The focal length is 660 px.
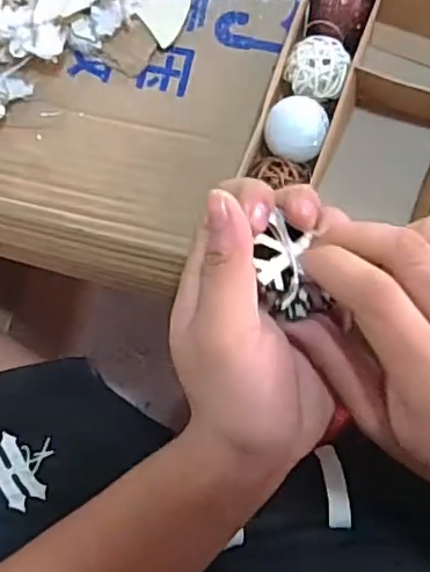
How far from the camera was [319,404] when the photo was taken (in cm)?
30.3

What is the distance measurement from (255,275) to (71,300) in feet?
1.877

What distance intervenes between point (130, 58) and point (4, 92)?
0.086 m

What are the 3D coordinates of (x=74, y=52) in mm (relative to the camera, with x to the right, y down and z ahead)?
(-95, -159, 446)

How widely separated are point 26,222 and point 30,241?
1.3 centimetres

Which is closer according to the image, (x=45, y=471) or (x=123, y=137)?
(x=123, y=137)

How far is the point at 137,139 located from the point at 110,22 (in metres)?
0.078

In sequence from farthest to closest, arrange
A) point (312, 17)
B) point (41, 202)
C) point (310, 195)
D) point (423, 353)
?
1. point (41, 202)
2. point (312, 17)
3. point (310, 195)
4. point (423, 353)

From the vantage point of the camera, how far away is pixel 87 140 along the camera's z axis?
439mm

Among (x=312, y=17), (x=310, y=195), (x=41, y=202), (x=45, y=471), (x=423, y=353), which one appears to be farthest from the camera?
(x=45, y=471)

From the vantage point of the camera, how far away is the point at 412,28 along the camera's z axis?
0.420m

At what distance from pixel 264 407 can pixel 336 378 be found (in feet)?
0.147

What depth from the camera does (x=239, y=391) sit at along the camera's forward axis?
0.878 ft

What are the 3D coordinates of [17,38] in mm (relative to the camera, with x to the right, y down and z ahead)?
(-128, -161, 427)

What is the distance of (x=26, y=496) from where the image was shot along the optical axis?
48.0 cm

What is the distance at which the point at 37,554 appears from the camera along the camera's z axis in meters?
0.358

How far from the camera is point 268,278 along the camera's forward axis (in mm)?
281

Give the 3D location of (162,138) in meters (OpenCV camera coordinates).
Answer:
(-0.034, -0.097, 0.433)

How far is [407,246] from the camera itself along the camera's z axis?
0.259m

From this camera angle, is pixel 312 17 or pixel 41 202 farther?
pixel 41 202

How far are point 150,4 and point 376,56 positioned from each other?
0.151 m

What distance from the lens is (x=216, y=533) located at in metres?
0.329

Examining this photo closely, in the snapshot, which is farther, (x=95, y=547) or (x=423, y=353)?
(x=95, y=547)
